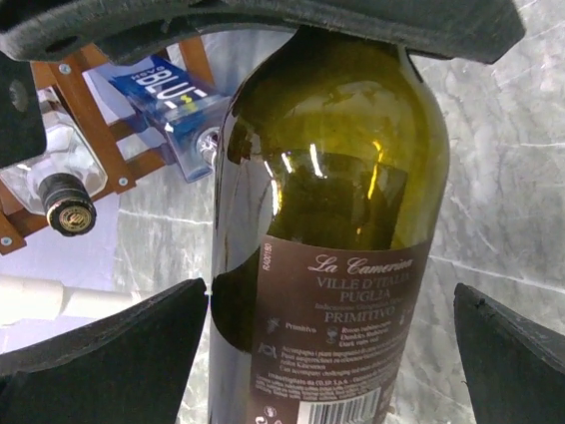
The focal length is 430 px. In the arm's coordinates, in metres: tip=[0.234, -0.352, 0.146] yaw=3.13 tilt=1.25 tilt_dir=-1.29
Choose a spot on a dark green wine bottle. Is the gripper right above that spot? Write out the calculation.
Dark green wine bottle: at (333, 154)
Going straight down, the gripper lands at: (328, 292)
Error right in the picture ≈ 0.033 m
Error up in the picture ≈ 0.029 m
Picture right, in the arm's axes = (cos(yaw), sin(yaw)) = (cos(3.13), sin(3.13)) = (-1.000, 0.012)
Picture up, in the arm's axes = (-sin(yaw), cos(yaw)) = (-0.012, -1.000)
Move = error right × picture right + error up × picture up = 0.033 × (-1.000, 0.012) + 0.029 × (-0.012, -1.000) = (-0.033, -0.029) m
Goal = tip + move = (0.234, -0.352) + (-0.033, -0.029) = (0.201, -0.381) m
Distance to move = √((-0.033)² + (-0.029)²) = 0.044 m
Lined up (within 0.02 m)? 0.044 ≥ 0.02, so no
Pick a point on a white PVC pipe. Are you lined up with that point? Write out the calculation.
White PVC pipe: at (2, 298)
Going straight down, the gripper lands at: (328, 292)
Error right in the picture ≈ -0.322 m
Error up in the picture ≈ 0.017 m
Picture right, in the arm's axes = (cos(yaw), sin(yaw)) = (cos(3.13), sin(3.13)) = (-1.000, 0.012)
Picture up, in the arm's axes = (-sin(yaw), cos(yaw)) = (-0.012, -1.000)
Move = error right × picture right + error up × picture up = -0.322 × (-1.000, 0.012) + 0.017 × (-0.012, -1.000) = (0.322, -0.021) m
Goal = tip + move = (0.234, -0.352) + (0.322, -0.021) = (0.556, -0.373) m
Distance to move = √(0.322² + (-0.021)²) = 0.323 m
Lined up (within 0.02 m)? 0.323 ≥ 0.02, so no
